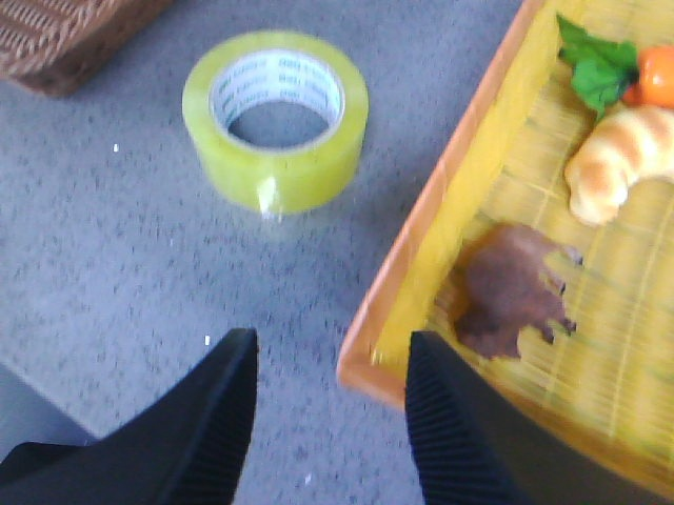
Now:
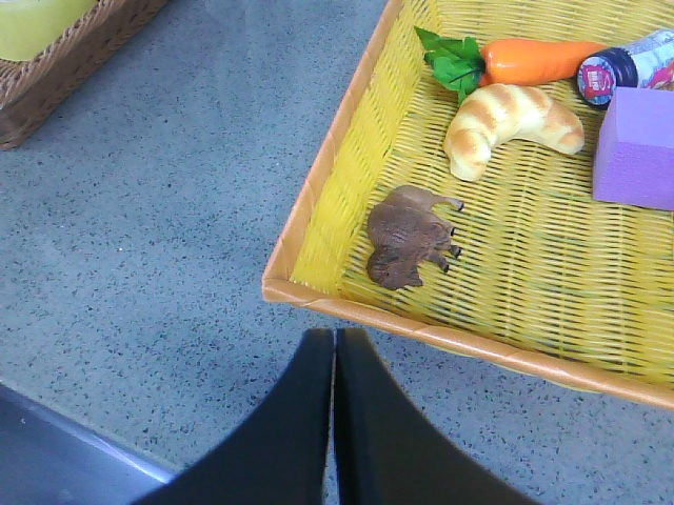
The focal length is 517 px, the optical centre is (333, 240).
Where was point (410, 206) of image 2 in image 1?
[521, 261]
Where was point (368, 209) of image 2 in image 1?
[464, 245]
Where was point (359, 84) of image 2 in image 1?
[486, 98]
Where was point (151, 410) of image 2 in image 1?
hidden
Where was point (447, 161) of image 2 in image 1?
[566, 190]
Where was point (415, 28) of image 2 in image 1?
[558, 16]
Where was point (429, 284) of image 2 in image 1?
[527, 356]
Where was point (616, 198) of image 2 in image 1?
out of view
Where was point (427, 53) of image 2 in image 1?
[565, 48]
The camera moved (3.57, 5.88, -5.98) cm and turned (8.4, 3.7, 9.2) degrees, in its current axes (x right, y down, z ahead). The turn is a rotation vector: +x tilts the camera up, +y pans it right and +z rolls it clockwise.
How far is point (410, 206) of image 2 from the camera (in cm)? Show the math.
Same point in image 1: (521, 261)
Lens distortion: small
Without the rotation = (521, 261) rotated by (-8.4, -3.7, -9.2) degrees = (493, 309)
Parallax in y = 309 - 206 = 103 px
Pixels from centre = 309 - 240 = 69 px
Depth = (focal length × move down - pixels from centre × move ahead) / parallax = (517 × 5.88 - 69 × (-5.98)) / 103 = (3039.96 - (-412.62)) / 103 = 3452.58 / 103 = 33.5 cm
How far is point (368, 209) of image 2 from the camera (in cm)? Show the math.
Same point in image 1: (464, 245)
Lens distortion: small
Without the rotation = (464, 245) rotated by (-8.4, -3.7, -9.2) degrees = (435, 302)
Parallax in y = 302 - 209 = 93 px
Pixels from centre = 302 - 240 = 62 px
Depth = (focal length × move down - pixels from centre × move ahead) / parallax = (517 × 5.88 - 62 × (-5.98)) / 93 = (3039.96 - (-370.76)) / 93 = 3410.72 / 93 = 36.7 cm
